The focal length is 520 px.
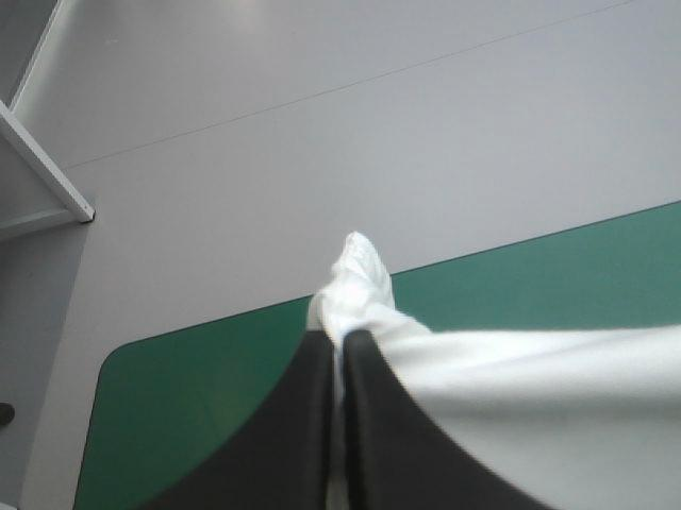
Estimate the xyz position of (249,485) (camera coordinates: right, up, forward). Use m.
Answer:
(-0.010, -0.030, 0.063)

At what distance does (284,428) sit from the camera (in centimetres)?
7.7

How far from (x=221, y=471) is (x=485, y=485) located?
0.032m

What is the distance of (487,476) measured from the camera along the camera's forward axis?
0.215 feet

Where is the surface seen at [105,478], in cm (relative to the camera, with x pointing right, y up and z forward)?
(-23.7, -25.8, 54.7)

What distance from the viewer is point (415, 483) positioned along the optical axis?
0.063m

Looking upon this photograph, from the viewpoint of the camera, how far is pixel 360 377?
9.3 centimetres

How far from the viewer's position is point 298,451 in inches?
2.80

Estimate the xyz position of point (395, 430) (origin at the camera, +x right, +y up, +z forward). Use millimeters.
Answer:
(9, -29, 77)

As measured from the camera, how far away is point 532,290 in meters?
0.555

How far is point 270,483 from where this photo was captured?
0.206ft

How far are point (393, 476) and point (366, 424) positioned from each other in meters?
0.014

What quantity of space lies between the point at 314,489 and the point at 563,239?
1.902 ft

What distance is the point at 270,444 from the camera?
0.238ft

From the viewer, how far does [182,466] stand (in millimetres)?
533
